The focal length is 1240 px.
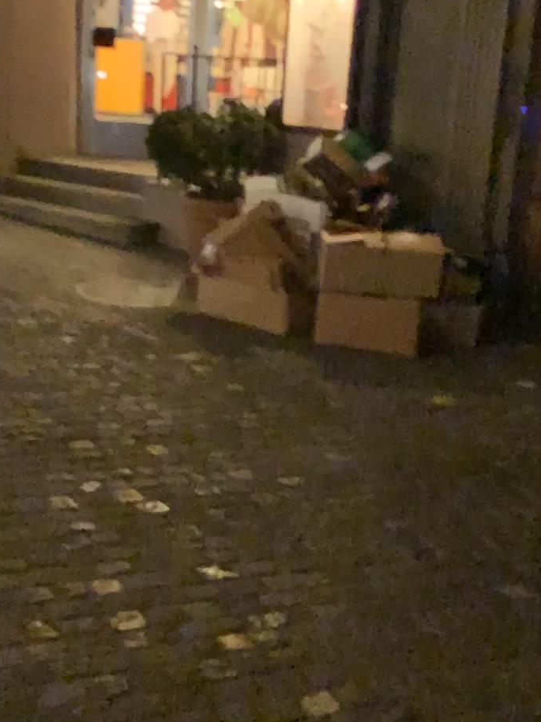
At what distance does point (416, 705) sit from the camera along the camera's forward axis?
280cm

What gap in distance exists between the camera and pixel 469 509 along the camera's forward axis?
4.17 m

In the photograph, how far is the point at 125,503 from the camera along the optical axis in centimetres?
384

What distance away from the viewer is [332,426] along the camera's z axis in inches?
192

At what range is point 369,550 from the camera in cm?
371

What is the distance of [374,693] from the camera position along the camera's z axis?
2.84 meters
